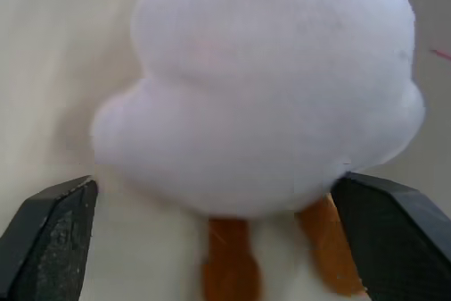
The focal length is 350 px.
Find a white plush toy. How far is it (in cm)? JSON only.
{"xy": [265, 87], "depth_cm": 8.0}
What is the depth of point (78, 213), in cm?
9.1
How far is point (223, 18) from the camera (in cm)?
8.2
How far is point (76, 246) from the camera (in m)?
0.09
